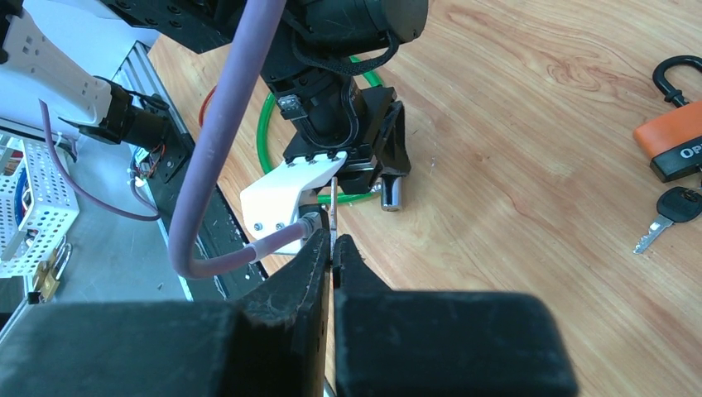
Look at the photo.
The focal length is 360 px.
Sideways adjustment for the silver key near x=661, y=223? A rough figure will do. Right: 23 cm
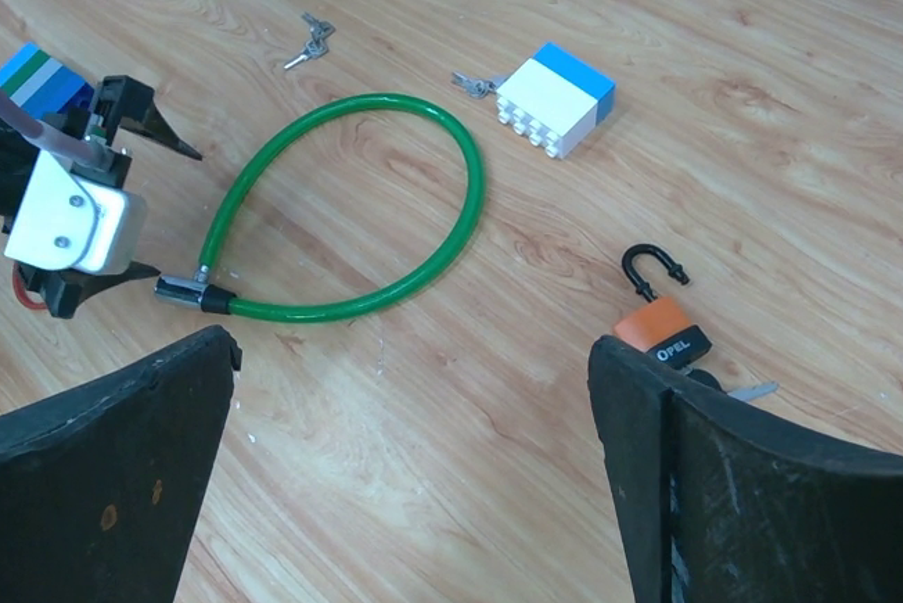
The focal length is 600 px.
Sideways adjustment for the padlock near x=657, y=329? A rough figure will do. Right: 14 cm
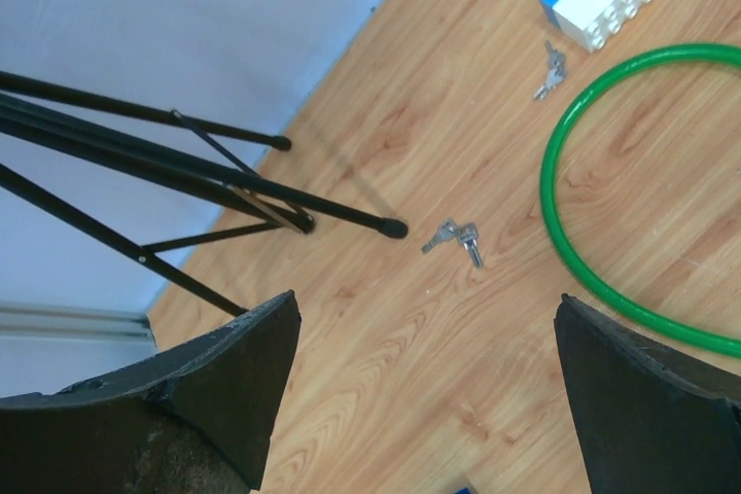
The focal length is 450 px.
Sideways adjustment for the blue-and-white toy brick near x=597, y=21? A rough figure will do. Right: 13 cm
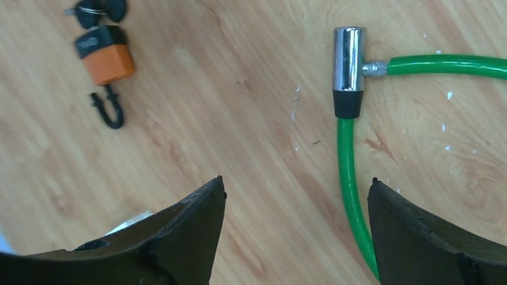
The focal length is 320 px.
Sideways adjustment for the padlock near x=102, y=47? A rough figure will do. Left: 17 cm
